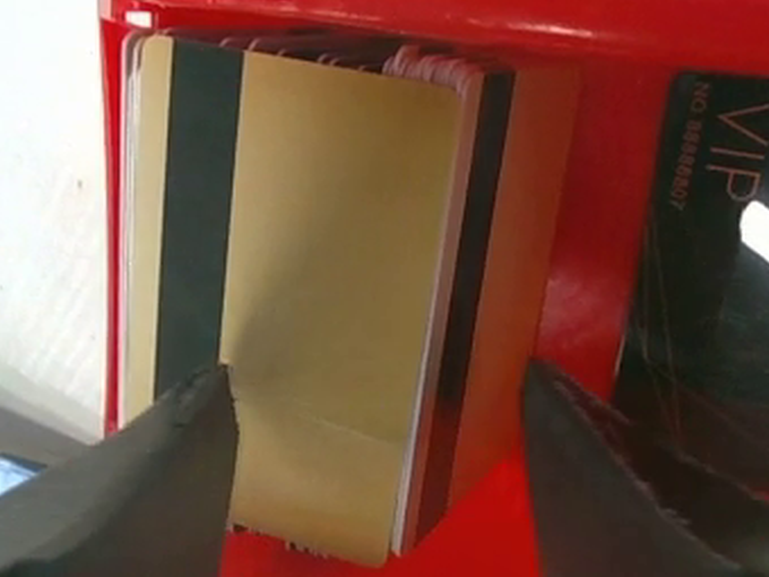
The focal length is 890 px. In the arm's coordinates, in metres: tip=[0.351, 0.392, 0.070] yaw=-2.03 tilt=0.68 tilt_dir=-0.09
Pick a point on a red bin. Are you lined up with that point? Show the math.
Red bin: at (611, 5)
Spot straight below the gripper: (378, 380)
Offset right in the image: about 0.036 m
Offset up in the image: about 0.059 m
Image right, in the arm's axes = (cos(yaw), sin(yaw)) = (cos(-2.03), sin(-2.03)) = (-0.443, -0.896)
Image up, in the arm's axes = (-sin(yaw), cos(yaw)) = (0.896, -0.443)
Move = offset right * image right + offset up * image up = 0.036 * (-0.443, -0.896) + 0.059 * (0.896, -0.443) = (0.037, -0.058) m
Target = tip + move = (0.351, 0.392) + (0.037, -0.058) = (0.388, 0.334) m
Distance to move = sqrt(0.037^2 + (-0.058)^2) = 0.069 m
Lined up (within 0.02 m)? 0.069 >= 0.02, so no
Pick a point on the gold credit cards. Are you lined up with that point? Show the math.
Gold credit cards: at (340, 243)
Spot straight below the gripper: (378, 380)
Offset right in the image: about 0.000 m
Offset up in the image: about 0.028 m
Image right, in the arm's axes = (cos(yaw), sin(yaw)) = (cos(-2.03), sin(-2.03)) = (-0.443, -0.896)
Image up, in the arm's axes = (-sin(yaw), cos(yaw)) = (0.896, -0.443)
Move = offset right * image right + offset up * image up = 0.000 * (-0.443, -0.896) + 0.028 * (0.896, -0.443) = (0.025, -0.012) m
Target = tip + move = (0.351, 0.392) + (0.025, -0.012) = (0.376, 0.380) m
Distance to move = sqrt(0.025^2 + (-0.012)^2) = 0.028 m
Lined up (within 0.02 m)? 0.028 >= 0.02, so no
